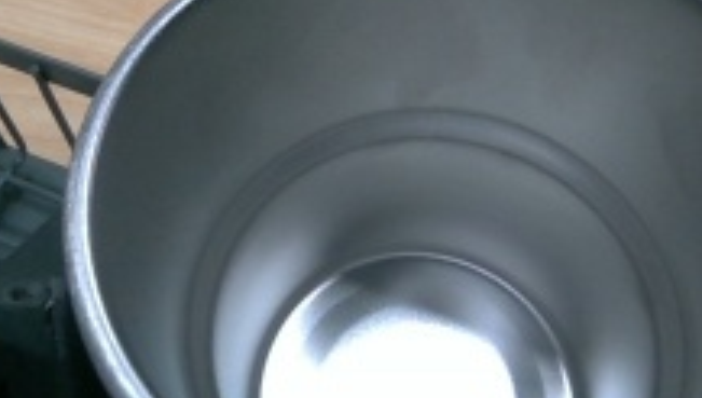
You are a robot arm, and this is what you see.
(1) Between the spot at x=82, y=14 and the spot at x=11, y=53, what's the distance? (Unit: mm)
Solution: 167 mm
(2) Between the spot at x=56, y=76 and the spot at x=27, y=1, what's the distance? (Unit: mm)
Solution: 193 mm
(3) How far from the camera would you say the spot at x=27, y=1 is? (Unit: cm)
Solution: 36.1 cm
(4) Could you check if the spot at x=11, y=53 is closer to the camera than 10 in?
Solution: yep
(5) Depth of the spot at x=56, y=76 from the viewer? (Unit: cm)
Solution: 20.1 cm
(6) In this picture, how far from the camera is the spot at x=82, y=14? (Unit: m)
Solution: 0.357 m
